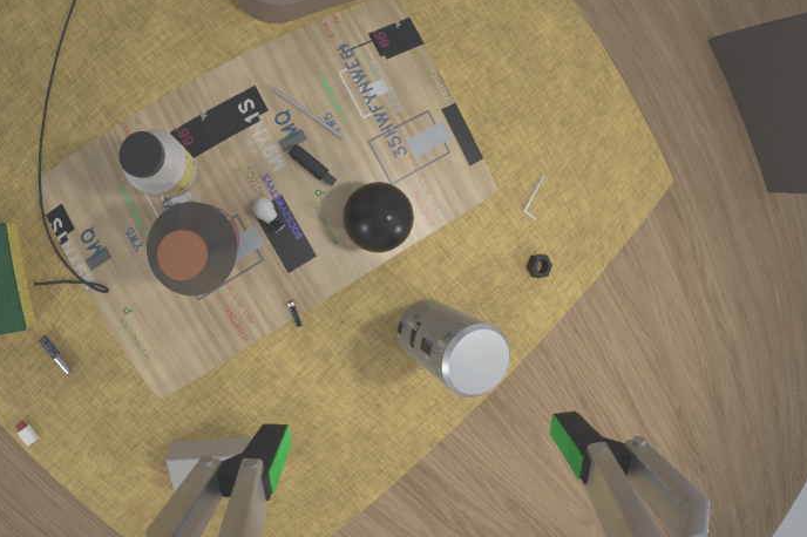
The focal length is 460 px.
What's the forward offset of the can from the fingertips along the tool axis?
Answer: 19.9 cm.
Which of the driver bit and the bottle @ (157, 162) is closer to the fingertips of the robot arm?
Answer: The bottle.
In which direction and by how much should the end effector translate sideways to align with the bolt?
Answer: Left 10.3 cm.
To center the gripper on the bulb, go left or right?
Answer: Left.
